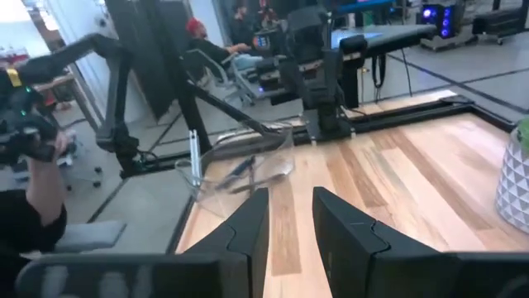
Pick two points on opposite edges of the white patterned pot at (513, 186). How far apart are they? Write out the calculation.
Real span ≈ 13.6 cm
Edge pixels: (512, 132), (512, 224)
Apparent span = 224 - 132 = 92 px
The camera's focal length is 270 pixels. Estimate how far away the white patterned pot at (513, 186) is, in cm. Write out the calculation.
Depth = focal length × real span / apparent span = 270 × 13.6 / 92 = 39.9 cm
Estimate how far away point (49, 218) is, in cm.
73.4
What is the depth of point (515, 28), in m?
3.763
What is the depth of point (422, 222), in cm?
43.9
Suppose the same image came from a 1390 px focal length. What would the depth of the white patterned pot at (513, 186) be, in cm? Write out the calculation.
Depth = focal length × real span / apparent span = 1390 × 13.6 / 92 = 205.5 cm
